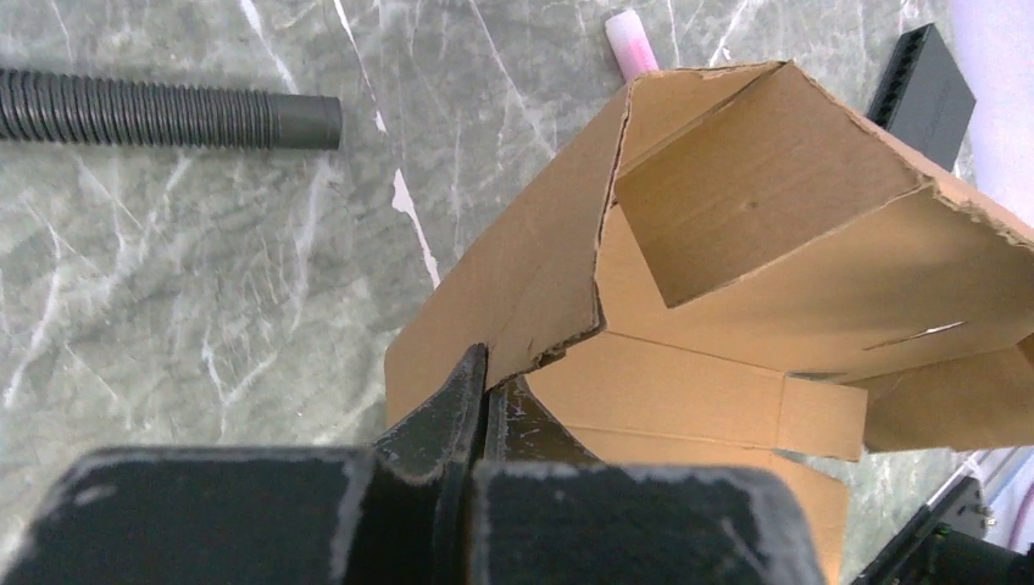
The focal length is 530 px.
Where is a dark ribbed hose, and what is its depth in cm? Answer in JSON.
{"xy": [59, 109], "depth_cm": 18.3}
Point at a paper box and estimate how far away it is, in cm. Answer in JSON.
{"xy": [738, 250], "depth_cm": 14.2}
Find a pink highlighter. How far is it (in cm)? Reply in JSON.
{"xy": [626, 35], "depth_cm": 31.4}
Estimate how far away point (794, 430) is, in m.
0.346
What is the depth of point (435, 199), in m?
0.270
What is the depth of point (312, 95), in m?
0.226
